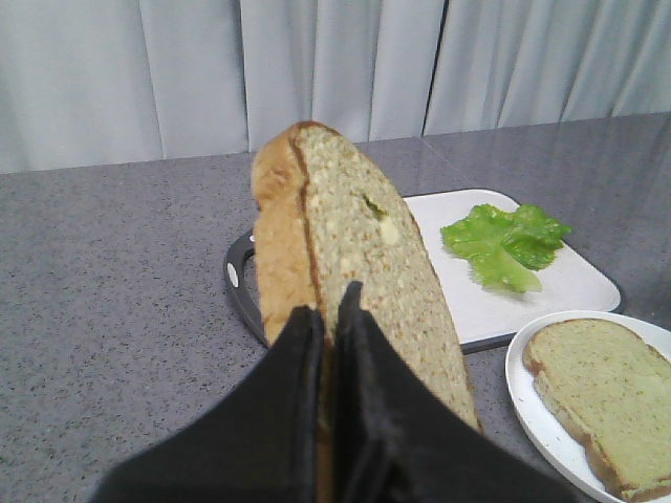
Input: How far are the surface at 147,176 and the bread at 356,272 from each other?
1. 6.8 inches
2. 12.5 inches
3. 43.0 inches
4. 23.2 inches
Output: 4.
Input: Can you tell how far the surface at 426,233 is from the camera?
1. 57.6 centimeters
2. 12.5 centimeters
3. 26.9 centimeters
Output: 1.
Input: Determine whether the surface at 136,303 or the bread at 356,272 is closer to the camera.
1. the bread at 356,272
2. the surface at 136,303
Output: 1.
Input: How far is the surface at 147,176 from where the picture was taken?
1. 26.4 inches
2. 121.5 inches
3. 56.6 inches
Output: 1.
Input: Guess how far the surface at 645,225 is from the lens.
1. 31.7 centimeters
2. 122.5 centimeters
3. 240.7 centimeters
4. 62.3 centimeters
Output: 4.
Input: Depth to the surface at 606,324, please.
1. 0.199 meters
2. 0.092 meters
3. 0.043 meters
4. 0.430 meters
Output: 4.
